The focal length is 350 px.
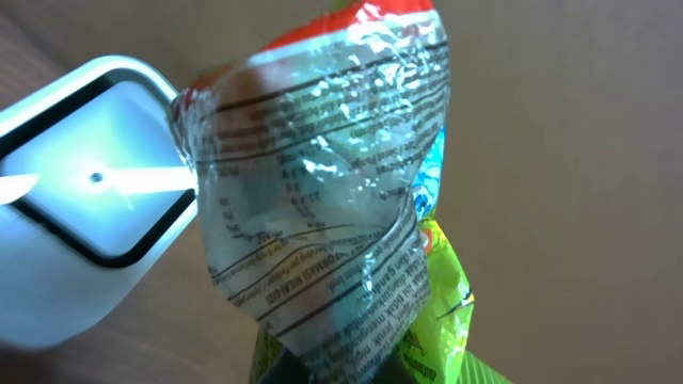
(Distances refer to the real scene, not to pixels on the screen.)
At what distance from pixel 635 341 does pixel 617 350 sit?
0.094ft

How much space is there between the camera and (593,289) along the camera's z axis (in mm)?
393

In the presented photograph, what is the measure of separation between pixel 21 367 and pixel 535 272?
0.43m

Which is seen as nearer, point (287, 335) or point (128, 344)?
point (287, 335)

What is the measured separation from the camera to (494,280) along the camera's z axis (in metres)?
0.39

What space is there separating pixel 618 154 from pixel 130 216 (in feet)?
1.11

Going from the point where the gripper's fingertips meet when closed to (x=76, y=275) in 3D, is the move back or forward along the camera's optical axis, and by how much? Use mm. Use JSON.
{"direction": "forward", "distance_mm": 54}

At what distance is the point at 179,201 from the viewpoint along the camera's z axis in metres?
0.18

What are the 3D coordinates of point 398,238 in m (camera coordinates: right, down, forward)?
(0.011, 0.009, 0.065)

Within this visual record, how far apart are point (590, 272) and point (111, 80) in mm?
459

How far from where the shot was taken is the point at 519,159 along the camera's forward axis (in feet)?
0.91

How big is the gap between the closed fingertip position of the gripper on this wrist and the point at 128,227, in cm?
12.3

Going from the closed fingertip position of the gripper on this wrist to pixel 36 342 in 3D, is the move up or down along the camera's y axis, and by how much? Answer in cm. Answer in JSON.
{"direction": "down", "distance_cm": 4.2}

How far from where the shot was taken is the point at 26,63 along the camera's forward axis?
0.704ft

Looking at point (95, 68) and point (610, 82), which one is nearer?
point (95, 68)

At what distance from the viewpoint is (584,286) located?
391mm

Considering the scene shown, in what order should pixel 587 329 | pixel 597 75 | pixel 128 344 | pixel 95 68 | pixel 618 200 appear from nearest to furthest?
pixel 95 68, pixel 128 344, pixel 597 75, pixel 618 200, pixel 587 329

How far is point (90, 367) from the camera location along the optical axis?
0.19m

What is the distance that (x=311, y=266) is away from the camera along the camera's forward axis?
60 mm

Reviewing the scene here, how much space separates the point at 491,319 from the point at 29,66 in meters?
0.52

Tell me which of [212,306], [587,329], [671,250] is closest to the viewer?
[212,306]

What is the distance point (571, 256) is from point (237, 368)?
0.34 meters

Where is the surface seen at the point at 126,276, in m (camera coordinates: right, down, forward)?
(-0.100, 0.041, 0.163)

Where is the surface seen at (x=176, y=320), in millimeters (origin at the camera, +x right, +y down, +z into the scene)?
(-112, 90, 238)

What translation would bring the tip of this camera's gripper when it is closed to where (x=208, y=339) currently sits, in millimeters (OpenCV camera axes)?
(-95, 75, 158)

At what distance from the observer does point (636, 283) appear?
0.38 m

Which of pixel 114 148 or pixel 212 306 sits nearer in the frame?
pixel 114 148
